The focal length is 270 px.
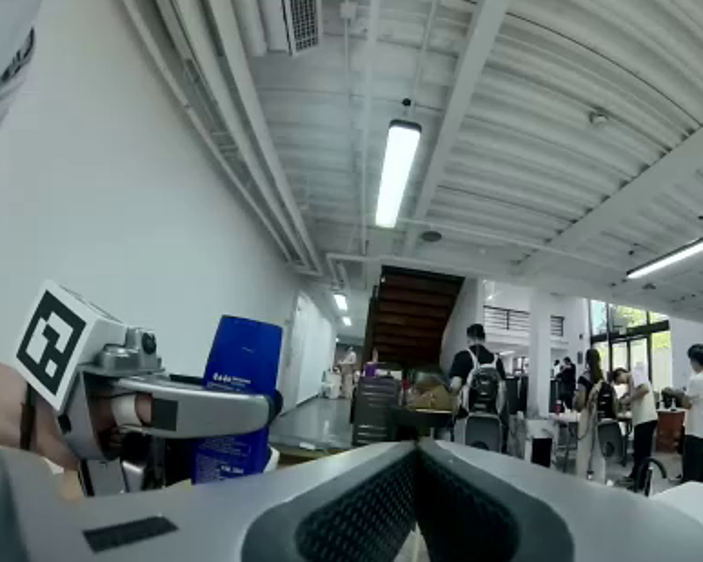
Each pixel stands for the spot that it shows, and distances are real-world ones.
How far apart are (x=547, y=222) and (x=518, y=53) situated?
1.875 m

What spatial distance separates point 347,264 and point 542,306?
2.917 metres

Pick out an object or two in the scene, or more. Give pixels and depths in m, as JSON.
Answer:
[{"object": "bottle", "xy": [242, 359], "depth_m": 0.200}]

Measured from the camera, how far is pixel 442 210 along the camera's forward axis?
2689 mm

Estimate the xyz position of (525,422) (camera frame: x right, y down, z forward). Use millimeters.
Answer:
(1869, 1583, 2389)

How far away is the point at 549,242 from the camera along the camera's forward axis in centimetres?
266.7

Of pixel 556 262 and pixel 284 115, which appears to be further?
pixel 556 262

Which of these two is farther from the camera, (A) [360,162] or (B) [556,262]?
(B) [556,262]

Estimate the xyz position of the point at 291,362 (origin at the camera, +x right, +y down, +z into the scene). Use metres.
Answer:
(-1.047, 1.368, 4.624)

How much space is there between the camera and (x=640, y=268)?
2032mm

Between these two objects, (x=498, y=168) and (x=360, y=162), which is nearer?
(x=498, y=168)

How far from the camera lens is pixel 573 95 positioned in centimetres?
114.7

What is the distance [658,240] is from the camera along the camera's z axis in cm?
191.6

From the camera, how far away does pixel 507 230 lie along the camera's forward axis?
8.947ft

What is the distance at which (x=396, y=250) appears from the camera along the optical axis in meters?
3.511

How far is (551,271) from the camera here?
130.20 inches

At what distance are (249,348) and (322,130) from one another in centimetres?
219.0

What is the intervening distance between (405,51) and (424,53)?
0.371 feet
